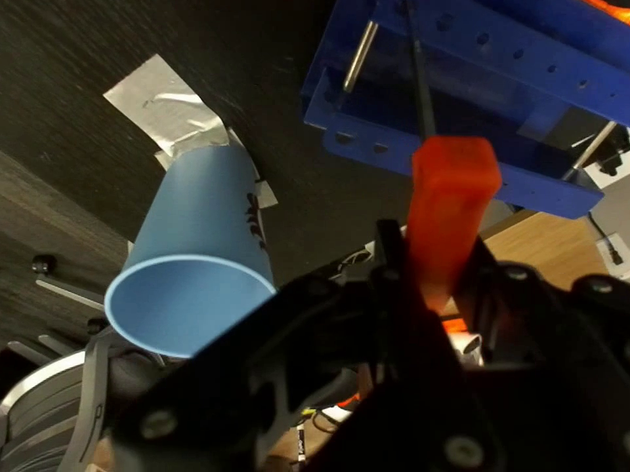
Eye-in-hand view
Input: Find a blue cup and give the pixel.
Output: (202, 210)
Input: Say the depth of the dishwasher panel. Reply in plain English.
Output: I don't see any dishwasher panel in this image.
Input: Please report the distance between the lens and the point at (23, 224). Reply in plain English.
Output: Looks like 1596 mm.
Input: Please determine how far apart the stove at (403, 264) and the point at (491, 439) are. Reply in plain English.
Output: No stove in view, so I can't say.
